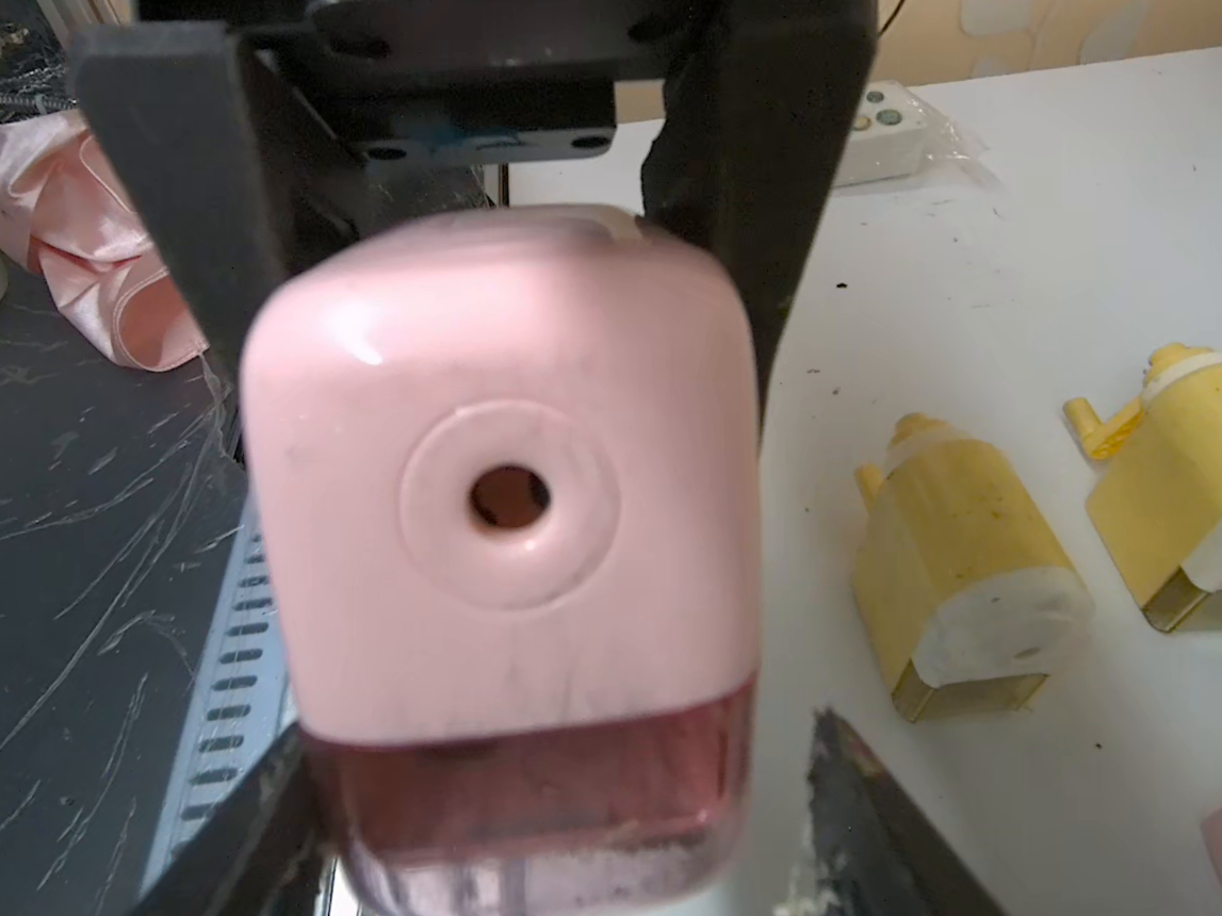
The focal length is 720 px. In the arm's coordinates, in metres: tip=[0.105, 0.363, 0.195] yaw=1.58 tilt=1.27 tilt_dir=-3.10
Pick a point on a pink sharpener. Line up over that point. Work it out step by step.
Pink sharpener: at (498, 383)
Where the gripper would land: (573, 768)
Error right in the image ≈ -0.003 m
Error up in the image ≈ 0.014 m
Image right, in the arm's axes = (cos(yaw), sin(yaw)) = (cos(1.58), sin(1.58)) = (-0.009, 1.000)
Image up, in the arm's axes = (-sin(yaw), cos(yaw)) = (-1.000, -0.009)
Move = error right × image right + error up × image up = -0.003 × (-0.009, 1.000) + 0.014 × (-1.000, -0.009) = (-0.014, -0.003) m
Goal = tip + move = (0.105, 0.363) + (-0.014, -0.003) = (0.091, 0.360) m
Distance to move = √((-0.014)² + (-0.003)²) = 0.014 m
Lined up to begin with (within 0.02 m)? 0.014 < 0.02, so yes
